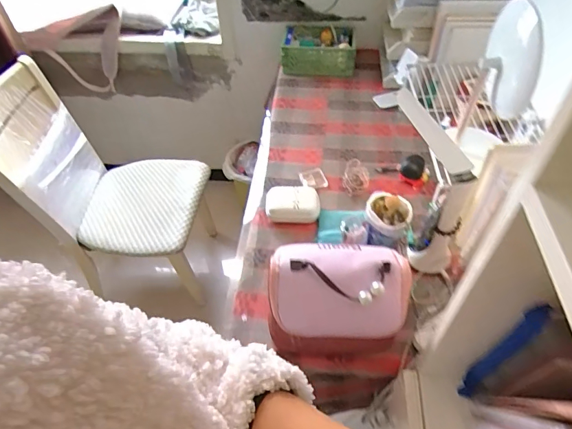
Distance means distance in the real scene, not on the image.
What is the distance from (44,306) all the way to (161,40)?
156.8cm

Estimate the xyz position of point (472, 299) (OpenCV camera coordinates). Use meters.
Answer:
(0.292, 0.133, 0.643)

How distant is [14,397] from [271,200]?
0.832 meters

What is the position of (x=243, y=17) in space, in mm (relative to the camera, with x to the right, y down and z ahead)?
(-151, -706, 1468)

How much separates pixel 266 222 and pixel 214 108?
988mm

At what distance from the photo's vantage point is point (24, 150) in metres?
1.212

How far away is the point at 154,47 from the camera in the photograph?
1571mm

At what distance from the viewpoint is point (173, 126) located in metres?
1.897

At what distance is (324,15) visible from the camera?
1.467 metres

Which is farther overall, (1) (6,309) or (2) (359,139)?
(2) (359,139)

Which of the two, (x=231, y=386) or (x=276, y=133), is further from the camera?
(x=276, y=133)

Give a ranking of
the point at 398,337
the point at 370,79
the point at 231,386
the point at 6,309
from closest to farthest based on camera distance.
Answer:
the point at 6,309 → the point at 231,386 → the point at 398,337 → the point at 370,79

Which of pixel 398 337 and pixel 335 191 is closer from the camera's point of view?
pixel 398 337

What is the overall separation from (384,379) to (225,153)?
140.6 cm

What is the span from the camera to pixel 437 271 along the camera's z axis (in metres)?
0.881

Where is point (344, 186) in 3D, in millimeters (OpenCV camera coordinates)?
(149, -71, 1051)

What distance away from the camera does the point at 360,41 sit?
147.9 centimetres

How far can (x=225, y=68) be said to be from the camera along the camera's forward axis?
5.424 ft

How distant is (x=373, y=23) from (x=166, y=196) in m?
0.957

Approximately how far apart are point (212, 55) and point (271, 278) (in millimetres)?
1196

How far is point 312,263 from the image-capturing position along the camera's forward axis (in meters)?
0.687

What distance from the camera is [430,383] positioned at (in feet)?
2.321

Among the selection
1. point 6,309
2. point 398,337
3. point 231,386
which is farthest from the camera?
point 398,337
